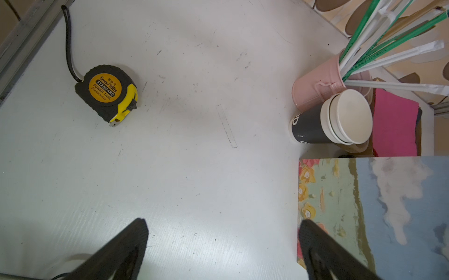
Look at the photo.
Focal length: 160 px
Prompt: To approach the pink straw tin at [313, 89], should a gripper at the image's centre head right or left in the picture?
Response: Right.

Prompt: Hit the pink straw tin at [313, 89] sideways toward the farthest side edge of the frame. Which way is that, right or left?
Response: Left.

Prompt: The tape measure at [107, 92] lands on which side, right or left, if the image is flipped side-to-side?
Response: Right.

